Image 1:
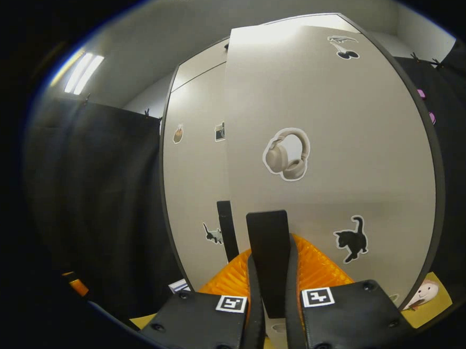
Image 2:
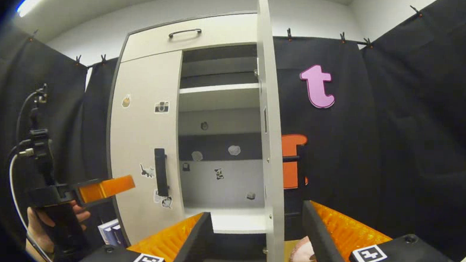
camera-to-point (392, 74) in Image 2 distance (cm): 91
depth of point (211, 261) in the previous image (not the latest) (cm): 31
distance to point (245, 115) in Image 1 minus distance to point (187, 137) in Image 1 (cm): -15
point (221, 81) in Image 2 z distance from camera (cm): 96
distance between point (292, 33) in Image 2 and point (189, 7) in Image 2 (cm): 105
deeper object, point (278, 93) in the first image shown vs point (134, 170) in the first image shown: point (134, 170) in the first image shown
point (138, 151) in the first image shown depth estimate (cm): 97
